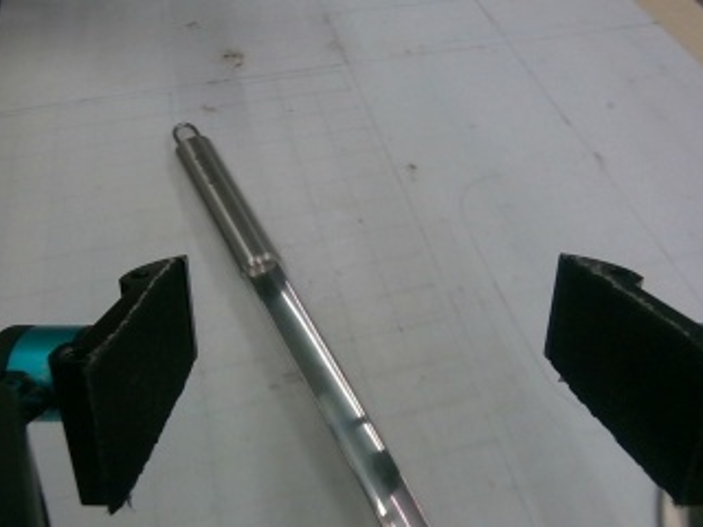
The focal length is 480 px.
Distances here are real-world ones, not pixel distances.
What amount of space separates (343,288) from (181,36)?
242 mm

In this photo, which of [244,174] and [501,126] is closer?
[244,174]

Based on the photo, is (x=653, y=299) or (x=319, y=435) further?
(x=319, y=435)

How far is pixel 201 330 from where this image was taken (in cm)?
22.2

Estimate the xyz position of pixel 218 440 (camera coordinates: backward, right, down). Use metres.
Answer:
(-0.196, -0.056, 0.074)

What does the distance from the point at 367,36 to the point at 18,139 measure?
0.25 meters

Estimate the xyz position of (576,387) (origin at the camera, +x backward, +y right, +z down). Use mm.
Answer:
(-98, 45, 25)

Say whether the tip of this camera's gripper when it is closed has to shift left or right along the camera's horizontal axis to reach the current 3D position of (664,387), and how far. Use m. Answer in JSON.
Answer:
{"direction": "right", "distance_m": 0.046}

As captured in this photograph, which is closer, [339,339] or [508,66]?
[339,339]

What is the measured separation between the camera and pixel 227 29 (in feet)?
1.16

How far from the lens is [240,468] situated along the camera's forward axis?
0.19m

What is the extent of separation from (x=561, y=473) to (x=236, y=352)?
14.8 centimetres

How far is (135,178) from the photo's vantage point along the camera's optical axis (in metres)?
0.27

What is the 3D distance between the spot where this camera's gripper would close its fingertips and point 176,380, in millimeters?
45

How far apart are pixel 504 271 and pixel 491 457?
9.5 cm

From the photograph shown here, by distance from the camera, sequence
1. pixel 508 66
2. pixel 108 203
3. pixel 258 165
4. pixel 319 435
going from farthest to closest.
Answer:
pixel 508 66
pixel 258 165
pixel 108 203
pixel 319 435

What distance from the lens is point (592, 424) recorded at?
0.706 feet

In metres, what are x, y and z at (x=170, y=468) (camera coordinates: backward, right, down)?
(-0.189, -0.074, 0.083)

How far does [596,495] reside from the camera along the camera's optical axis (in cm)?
19.9

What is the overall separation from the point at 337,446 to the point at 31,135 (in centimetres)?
26.0

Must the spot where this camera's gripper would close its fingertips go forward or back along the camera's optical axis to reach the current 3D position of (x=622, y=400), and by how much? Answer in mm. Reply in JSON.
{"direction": "back", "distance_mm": 28}

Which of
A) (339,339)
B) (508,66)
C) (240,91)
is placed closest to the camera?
(339,339)

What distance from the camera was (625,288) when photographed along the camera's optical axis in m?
0.09

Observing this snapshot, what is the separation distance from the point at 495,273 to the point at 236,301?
13.4 cm

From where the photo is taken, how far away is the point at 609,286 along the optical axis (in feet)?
0.29

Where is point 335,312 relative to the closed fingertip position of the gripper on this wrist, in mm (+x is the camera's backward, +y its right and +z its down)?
(-121, -10, 18)

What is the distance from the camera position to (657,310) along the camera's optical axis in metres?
0.08
